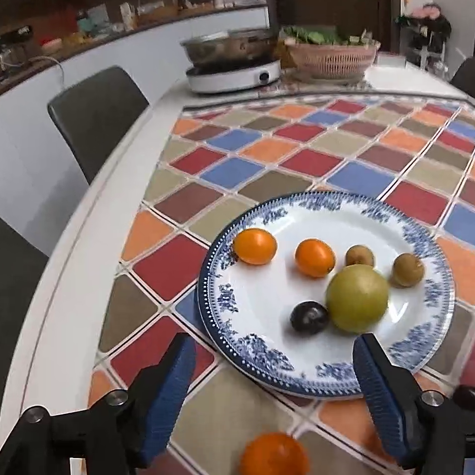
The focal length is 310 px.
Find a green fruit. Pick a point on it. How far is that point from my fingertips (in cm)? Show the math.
Where the fingertips would meet: at (273, 340), depth ~ 13.1 cm
Green fruit: at (356, 298), depth ~ 20.1 cm
Ahead = object depth - fingertip depth = 20.1 - 13.1 = 7.0 cm
Right of the fingertips ~ 5.6 cm
Down from the fingertips ~ -0.9 cm
Distance = sqrt(ahead**2 + right**2 + down**2) = sqrt(7.0**2 + 5.6**2 + (-0.9)**2) = 9.0 cm
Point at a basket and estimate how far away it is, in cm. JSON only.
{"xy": [323, 62], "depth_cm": 60.5}
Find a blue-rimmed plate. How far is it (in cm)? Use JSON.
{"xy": [246, 305], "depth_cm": 24.5}
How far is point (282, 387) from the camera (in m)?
0.188
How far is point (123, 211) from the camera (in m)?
0.367
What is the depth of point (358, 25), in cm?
174.6
